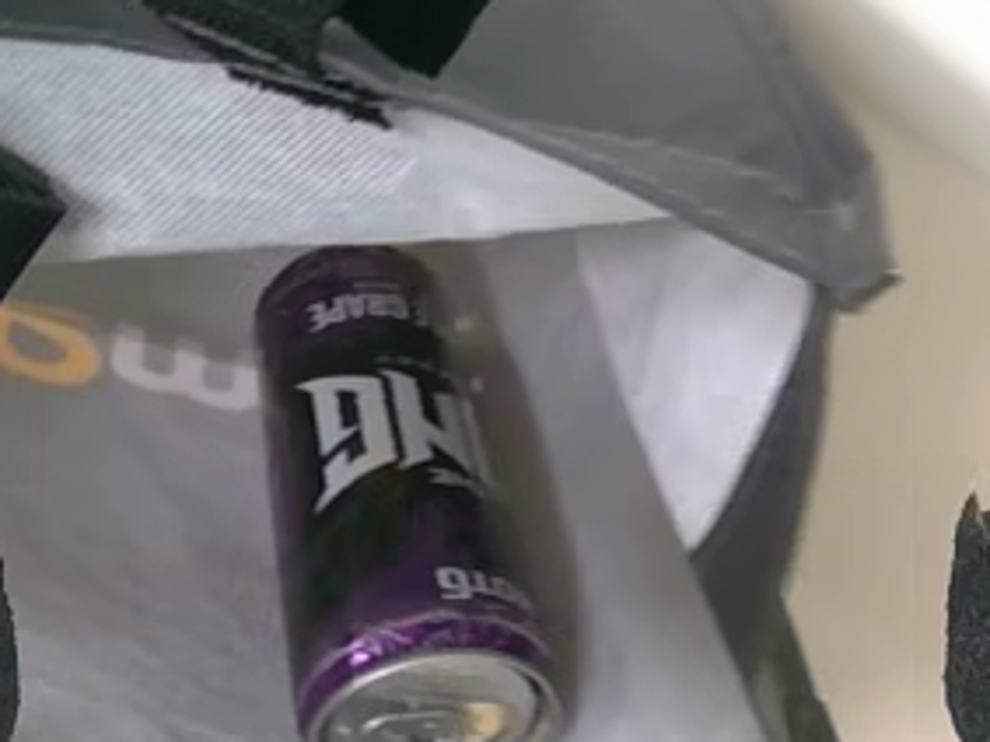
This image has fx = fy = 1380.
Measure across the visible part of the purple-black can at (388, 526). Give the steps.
Real size ≈ 5.1 cm
Edges: (276, 546), (494, 509)
Apparent size = √((494 - 276)² + (546 - 509)²) = 221 px
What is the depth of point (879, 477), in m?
0.419
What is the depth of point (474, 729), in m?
0.298
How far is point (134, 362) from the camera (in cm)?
38.7
